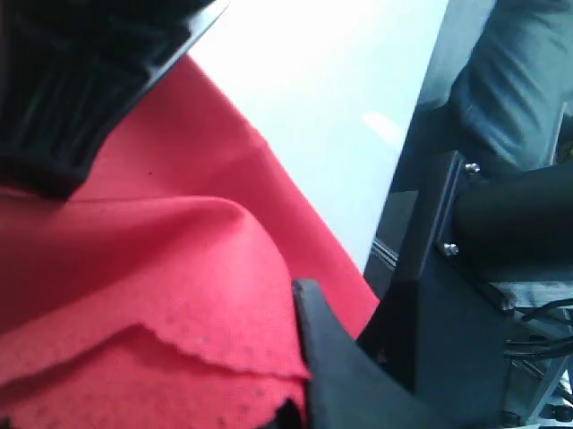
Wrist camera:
As seen in the photo, which lies farther from the camera: the spot at (316, 404) or the spot at (516, 223)? Answer in a sentence.
Answer:
Between the spot at (316, 404) and the spot at (516, 223), the object deeper in the scene is the spot at (516, 223).
What's the range from the camera to the spot at (399, 123)? Answer in a sentence.
Answer:
The spot at (399, 123) has a depth from the camera of 32.5 centimetres.
please estimate depth for the spot at (285, 96)
Answer in a sentence.
Answer:
The spot at (285, 96) is at a depth of 26.6 centimetres.
Range to the spot at (306, 131)? Answer in a sentence.
Answer:
The scene depth at the spot at (306, 131) is 27.0 centimetres.
Does the spot at (318, 308) fall at a range of less than 20 centimetres from the camera? Return a boolean.
Answer:
True
Let me know the depth of the spot at (258, 67). Answer in a sentence.
Answer:
The spot at (258, 67) has a depth from the camera of 25.8 centimetres.
How far is the spot at (306, 131) to the spot at (285, 96)? Answer in a sentence.
Answer:
Going straight from the spot at (306, 131) to the spot at (285, 96) covers 2.5 centimetres.
